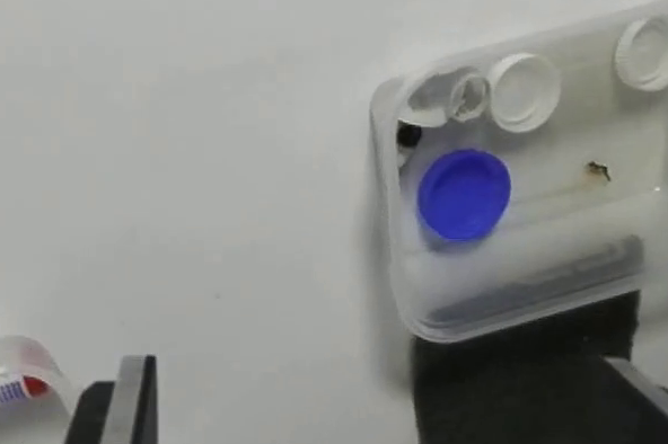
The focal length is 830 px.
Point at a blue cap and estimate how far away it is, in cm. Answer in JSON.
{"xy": [465, 186], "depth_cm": 34.9}
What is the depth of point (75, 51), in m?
0.298
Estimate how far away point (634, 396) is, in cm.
14.6
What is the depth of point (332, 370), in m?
0.384
